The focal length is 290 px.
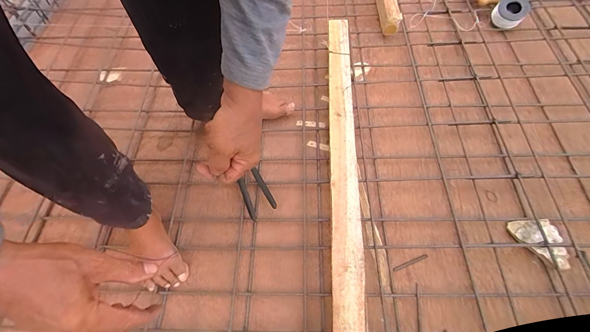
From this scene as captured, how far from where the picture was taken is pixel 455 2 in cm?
97.7

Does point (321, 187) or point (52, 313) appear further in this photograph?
point (321, 187)

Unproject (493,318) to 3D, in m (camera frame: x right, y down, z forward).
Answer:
(0.374, 0.288, 0.553)

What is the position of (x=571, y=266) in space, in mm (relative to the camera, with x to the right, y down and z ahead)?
(538, 197, 571)

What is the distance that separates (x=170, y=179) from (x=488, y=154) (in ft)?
2.571

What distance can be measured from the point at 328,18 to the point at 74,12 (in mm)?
832

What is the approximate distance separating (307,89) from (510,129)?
0.522m

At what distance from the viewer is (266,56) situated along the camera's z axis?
0.310 metres

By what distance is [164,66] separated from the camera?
57.1 cm

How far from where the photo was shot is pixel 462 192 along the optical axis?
668 millimetres

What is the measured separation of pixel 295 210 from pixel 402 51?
1.967 feet

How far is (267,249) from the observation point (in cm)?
61.1

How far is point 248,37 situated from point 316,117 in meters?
0.501

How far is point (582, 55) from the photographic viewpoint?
903mm

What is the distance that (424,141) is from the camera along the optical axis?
2.412 feet

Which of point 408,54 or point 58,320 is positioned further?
point 408,54

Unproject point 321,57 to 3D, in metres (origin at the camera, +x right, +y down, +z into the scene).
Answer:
(0.079, -0.328, 0.887)

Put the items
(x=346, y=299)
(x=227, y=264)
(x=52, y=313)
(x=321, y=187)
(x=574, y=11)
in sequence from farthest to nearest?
(x=574, y=11)
(x=321, y=187)
(x=227, y=264)
(x=346, y=299)
(x=52, y=313)

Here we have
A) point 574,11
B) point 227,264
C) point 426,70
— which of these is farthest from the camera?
point 574,11

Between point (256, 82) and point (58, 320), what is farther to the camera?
point (256, 82)

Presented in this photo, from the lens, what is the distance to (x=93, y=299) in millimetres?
257

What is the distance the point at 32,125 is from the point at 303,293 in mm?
480

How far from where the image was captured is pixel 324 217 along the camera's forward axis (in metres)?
0.645
